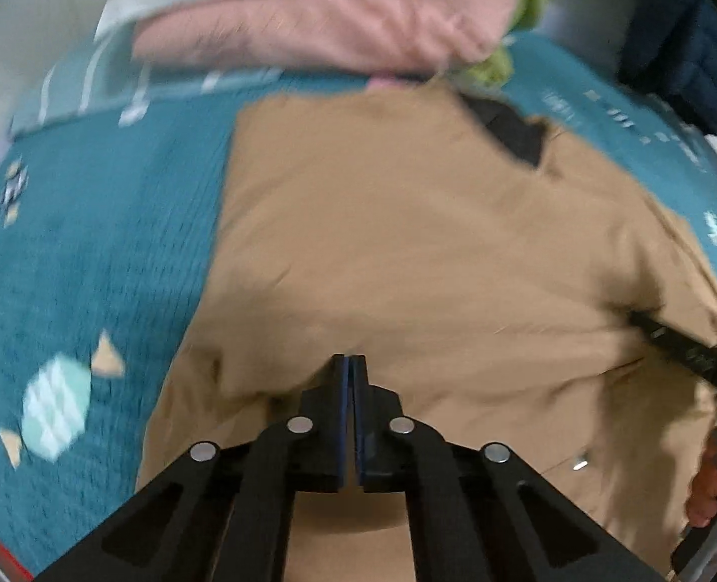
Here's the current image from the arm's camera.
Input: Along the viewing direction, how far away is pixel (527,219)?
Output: 17.3 centimetres or so.
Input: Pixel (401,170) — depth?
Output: Approximately 17.0 centimetres.
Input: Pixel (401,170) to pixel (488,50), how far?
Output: roughly 23.4 centimetres
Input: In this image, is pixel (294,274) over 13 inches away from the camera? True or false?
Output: false
